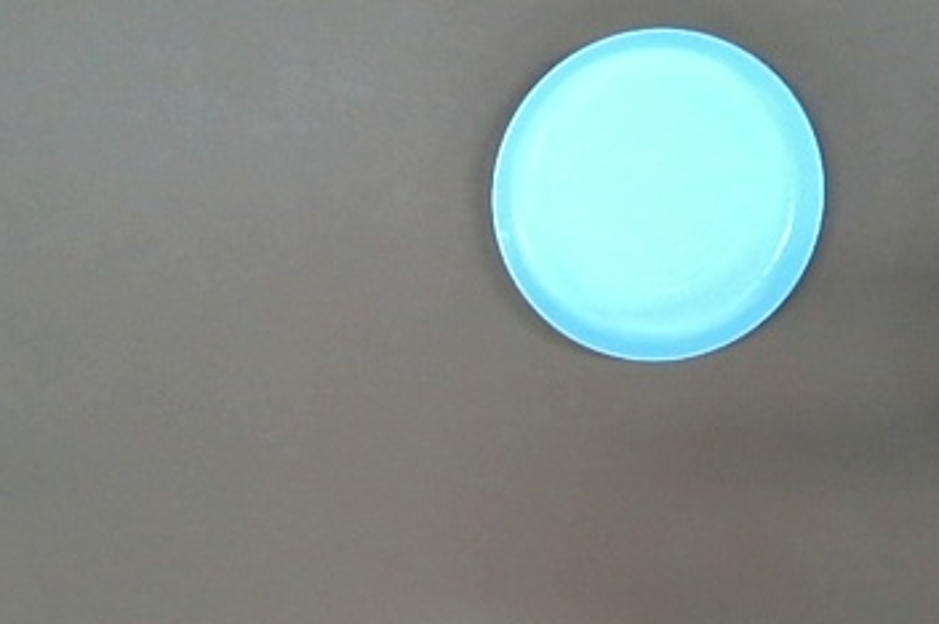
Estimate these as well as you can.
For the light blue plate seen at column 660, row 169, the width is 18.5 cm.
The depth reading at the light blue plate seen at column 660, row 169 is 59.1 cm.
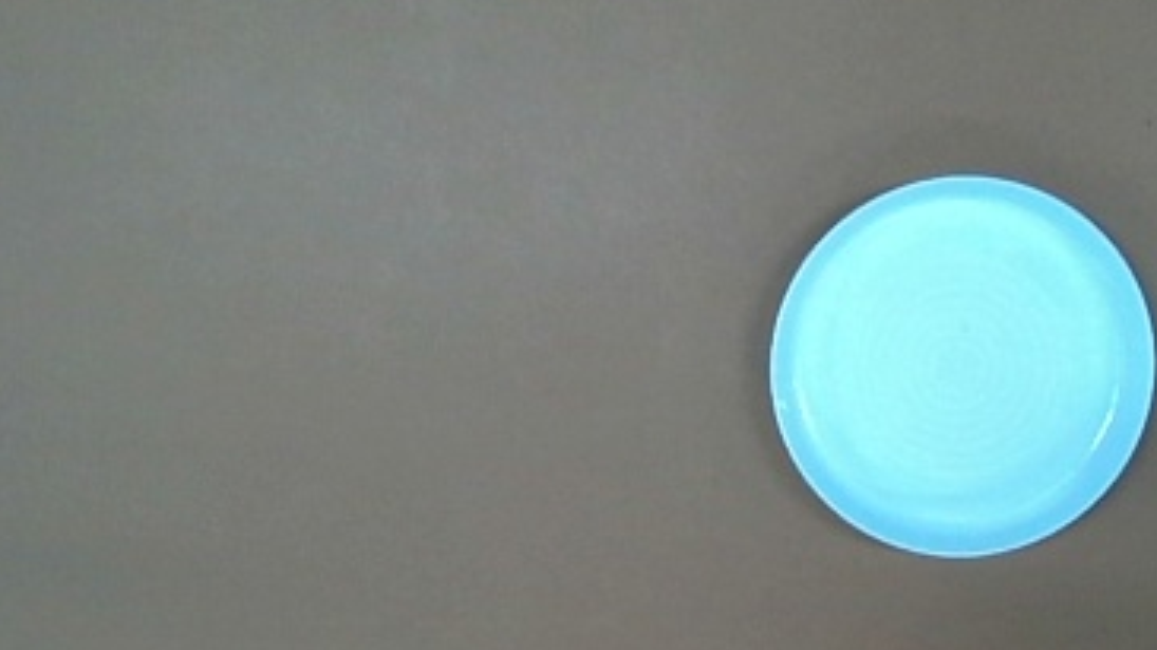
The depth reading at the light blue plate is 60.9 cm.
